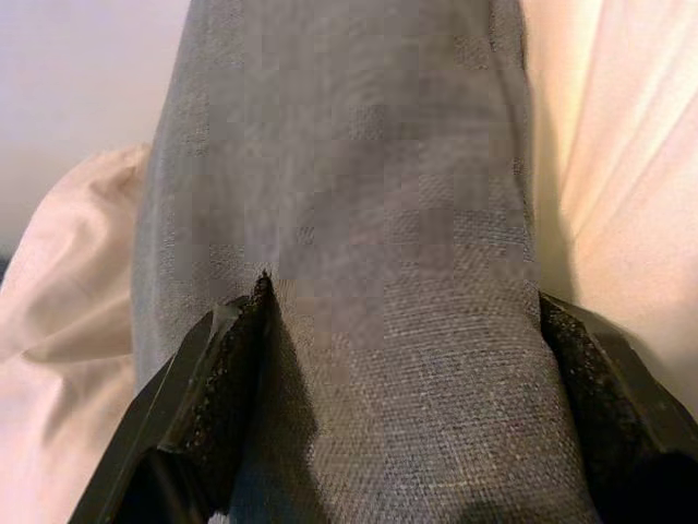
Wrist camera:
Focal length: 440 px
| depth of point (430, 454) | 3 inches |
| nearer the camera, point (594, 284) or point (176, 380) | point (176, 380) |
| Euclidean point (253, 342)–point (556, 164) | 3 inches |
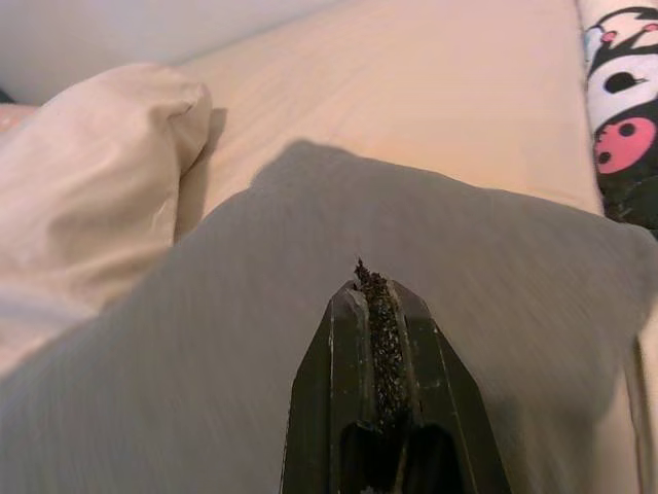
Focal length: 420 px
| depth of point (598, 145) | 13 inches |
| nearer the camera, point (125, 112) or point (79, 40) | point (125, 112) |
| Euclidean point (298, 105)–point (598, 145) | 14 inches |
